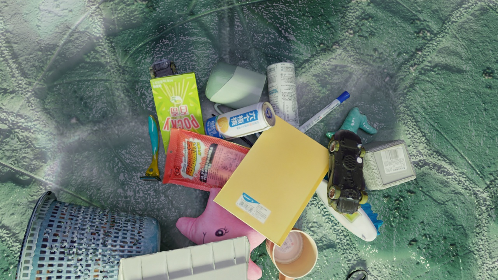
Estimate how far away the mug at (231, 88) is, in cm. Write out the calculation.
Edge pixels: (206, 83), (259, 99)
Real size ≈ 11.3 cm
Apparent size = √((259 - 206)² + (99 - 83)²) = 55 px
Focal length ≈ 360 px
Distance = focal length × real size / apparent size = 360 × 11.3 / 55 = 74.0 cm
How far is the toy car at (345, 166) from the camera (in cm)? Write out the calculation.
Edge pixels: (347, 130), (347, 214)
Real size ≈ 15.4 cm
Apparent size = 214 - 130 = 84 px
Distance = focal length × real size / apparent size = 360 × 15.4 / 84 = 66.0 cm
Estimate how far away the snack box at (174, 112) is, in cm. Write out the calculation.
Edge pixels: (151, 78), (166, 152)
Real size ≈ 14.9 cm
Apparent size = √((166 - 151)² + (152 - 78)²) = 76 px
Distance = focal length × real size / apparent size = 360 × 14.9 / 76 = 70.6 cm
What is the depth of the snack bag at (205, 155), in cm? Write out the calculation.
Edge pixels: (169, 137), (248, 151)
Real size ≈ 15.7 cm
Apparent size = √((248 - 169)² + (151 - 137)²) = 80 px
Distance = focal length × real size / apparent size = 360 × 15.7 / 80 = 70.7 cm
